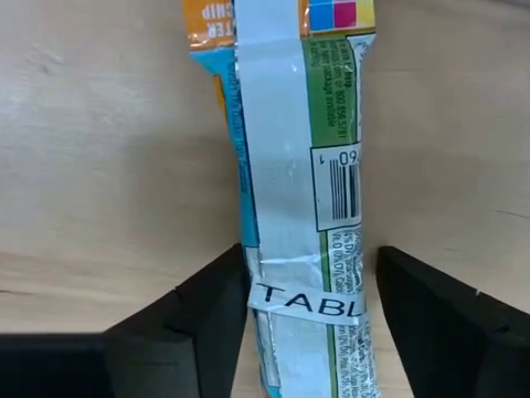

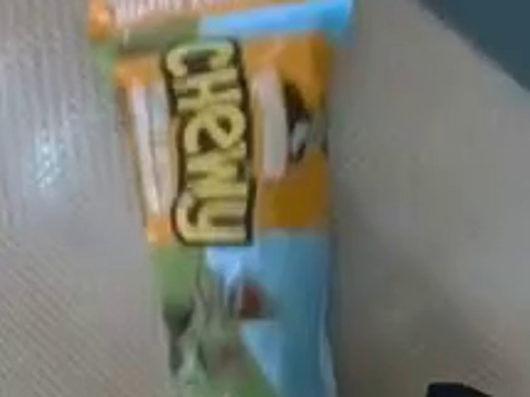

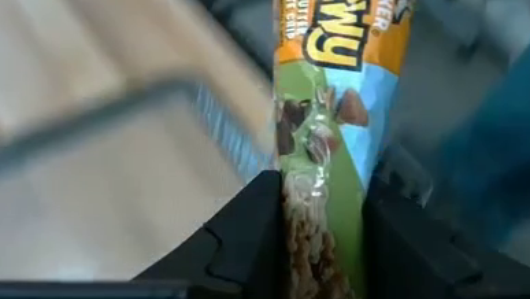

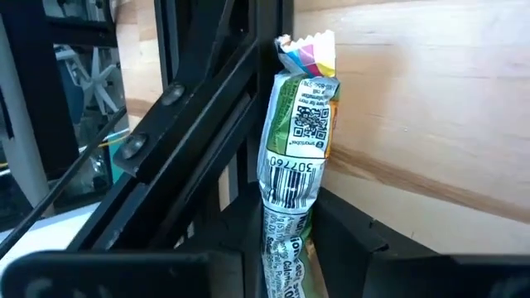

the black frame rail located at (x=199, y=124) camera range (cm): 8.9
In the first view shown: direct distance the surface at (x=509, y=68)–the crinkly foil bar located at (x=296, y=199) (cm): 6.5
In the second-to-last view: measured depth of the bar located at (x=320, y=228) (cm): 9.4
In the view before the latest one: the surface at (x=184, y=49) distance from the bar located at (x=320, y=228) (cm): 32.9
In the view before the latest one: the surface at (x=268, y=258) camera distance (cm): 8.0
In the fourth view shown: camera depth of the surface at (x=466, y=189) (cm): 7.8
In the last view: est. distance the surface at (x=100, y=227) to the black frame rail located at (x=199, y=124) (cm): 4.5
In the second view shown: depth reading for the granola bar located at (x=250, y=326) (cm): 12.4
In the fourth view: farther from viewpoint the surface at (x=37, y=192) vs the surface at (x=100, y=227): surface at (x=37, y=192)
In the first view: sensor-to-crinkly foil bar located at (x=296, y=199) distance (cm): 8.5
